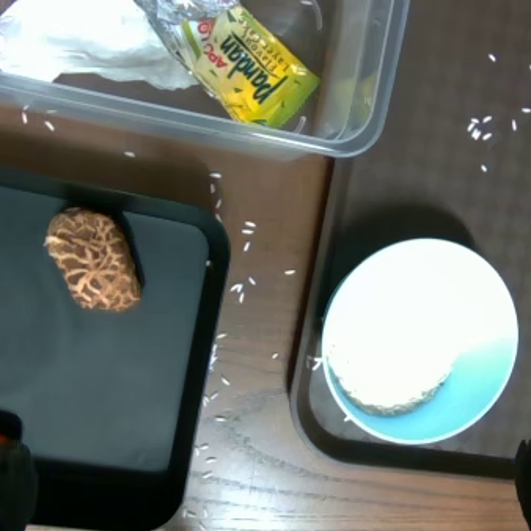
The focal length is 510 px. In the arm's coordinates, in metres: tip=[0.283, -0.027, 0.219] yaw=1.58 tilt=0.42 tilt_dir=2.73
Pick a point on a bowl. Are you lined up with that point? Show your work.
Bowl: pixel (424, 281)
Where the gripper would land: (209, 312)
Offset right in the picture ≈ 0.132 m
Offset up in the picture ≈ 0.020 m
Picture right, in the arm's axes = (cos(yaw), sin(yaw)) = (cos(1.58), sin(1.58)) = (-0.009, 1.000)
Picture up, in the arm's axes = (-sin(yaw), cos(yaw)) = (-1.000, -0.009)
Move = offset right · picture right + offset up · picture up = 0.132 · (-0.009, 1.000) + 0.020 · (-1.000, -0.009) = (-0.021, 0.132) m
New position = tip + move = (0.283, -0.027) + (-0.021, 0.132) = (0.262, 0.105) m
Distance to move = √((-0.021)² + 0.132²) = 0.134 m
Lined up (within 0.02 m)? 0.134 ≥ 0.02, so no
